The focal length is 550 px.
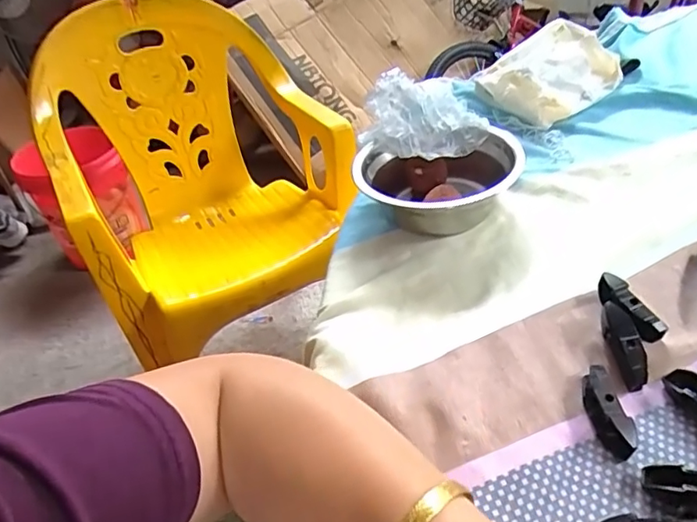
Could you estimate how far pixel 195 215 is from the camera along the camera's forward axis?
141.0 centimetres

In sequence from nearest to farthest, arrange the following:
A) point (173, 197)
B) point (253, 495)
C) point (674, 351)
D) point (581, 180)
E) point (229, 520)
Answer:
point (253, 495)
point (674, 351)
point (581, 180)
point (229, 520)
point (173, 197)

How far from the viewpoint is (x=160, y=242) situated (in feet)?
4.36

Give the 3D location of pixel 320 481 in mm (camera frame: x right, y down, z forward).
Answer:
(-12, 94, 235)

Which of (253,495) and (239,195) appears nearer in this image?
(253,495)

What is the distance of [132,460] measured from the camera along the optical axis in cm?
23.7

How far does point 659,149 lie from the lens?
0.49 m

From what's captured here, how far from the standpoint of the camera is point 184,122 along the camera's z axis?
1372 mm

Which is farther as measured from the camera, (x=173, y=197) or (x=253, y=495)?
(x=173, y=197)

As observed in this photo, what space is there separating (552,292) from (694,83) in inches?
14.59

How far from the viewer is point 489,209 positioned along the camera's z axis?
449mm

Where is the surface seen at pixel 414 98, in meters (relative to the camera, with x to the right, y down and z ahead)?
(0.057, -0.141, 0.480)

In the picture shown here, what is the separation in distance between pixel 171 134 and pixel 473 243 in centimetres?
115.0

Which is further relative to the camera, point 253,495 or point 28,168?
point 28,168

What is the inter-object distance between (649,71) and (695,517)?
0.54 meters

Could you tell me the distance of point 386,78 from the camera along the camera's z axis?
1.552 ft

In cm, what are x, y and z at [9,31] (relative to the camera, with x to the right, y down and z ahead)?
(-136.2, -92.5, 231.5)

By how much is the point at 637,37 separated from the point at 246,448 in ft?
2.30

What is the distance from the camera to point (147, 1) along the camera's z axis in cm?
126.8

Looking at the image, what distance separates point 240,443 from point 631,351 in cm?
22.1

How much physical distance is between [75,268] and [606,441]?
204.4 cm

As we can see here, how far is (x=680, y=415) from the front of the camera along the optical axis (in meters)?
0.29

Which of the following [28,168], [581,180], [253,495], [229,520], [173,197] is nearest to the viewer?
[253,495]
